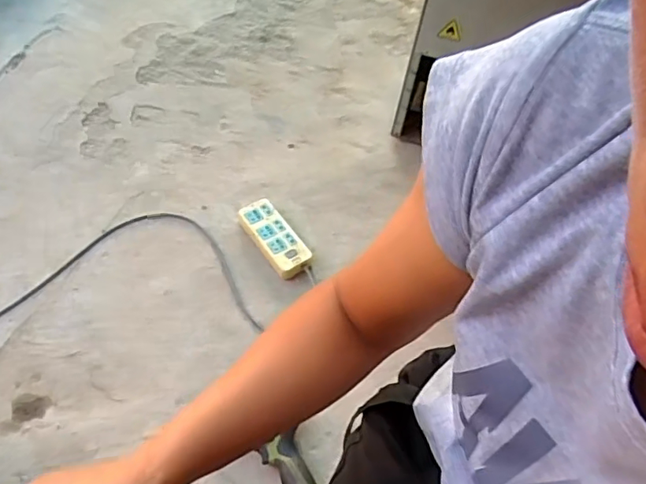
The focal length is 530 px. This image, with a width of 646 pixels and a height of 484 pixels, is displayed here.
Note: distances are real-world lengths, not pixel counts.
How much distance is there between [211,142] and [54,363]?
2.069 feet

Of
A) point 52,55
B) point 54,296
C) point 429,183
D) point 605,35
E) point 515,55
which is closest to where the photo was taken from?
point 605,35

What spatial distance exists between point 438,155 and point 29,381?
910 mm

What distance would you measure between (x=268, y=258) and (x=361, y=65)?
69.5cm

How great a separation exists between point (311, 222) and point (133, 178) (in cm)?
43.3

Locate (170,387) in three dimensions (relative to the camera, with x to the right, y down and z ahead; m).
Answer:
(-0.280, 0.266, 0.946)

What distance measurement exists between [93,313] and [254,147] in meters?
0.545

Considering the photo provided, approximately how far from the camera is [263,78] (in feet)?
4.778

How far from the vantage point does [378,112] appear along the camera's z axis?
1.394 m

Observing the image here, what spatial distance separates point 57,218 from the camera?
3.642ft

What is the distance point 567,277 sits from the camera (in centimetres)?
24.8

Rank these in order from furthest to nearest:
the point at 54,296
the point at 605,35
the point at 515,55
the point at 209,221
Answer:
the point at 209,221, the point at 54,296, the point at 515,55, the point at 605,35

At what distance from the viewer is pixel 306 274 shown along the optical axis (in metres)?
1.092

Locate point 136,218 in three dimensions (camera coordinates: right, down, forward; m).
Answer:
(-0.417, -0.052, 1.142)

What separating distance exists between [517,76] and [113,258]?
39.16 inches

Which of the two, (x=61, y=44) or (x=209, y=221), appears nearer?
(x=209, y=221)

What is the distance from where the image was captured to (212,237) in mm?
1129

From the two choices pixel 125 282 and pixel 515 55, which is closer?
pixel 515 55

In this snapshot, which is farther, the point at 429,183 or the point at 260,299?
the point at 260,299

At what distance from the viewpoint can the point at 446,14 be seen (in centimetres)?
103.2

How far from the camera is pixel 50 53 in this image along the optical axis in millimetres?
1397

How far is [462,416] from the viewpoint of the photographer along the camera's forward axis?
319 millimetres

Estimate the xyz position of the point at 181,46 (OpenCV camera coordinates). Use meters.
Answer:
(-0.413, -0.568, 1.497)
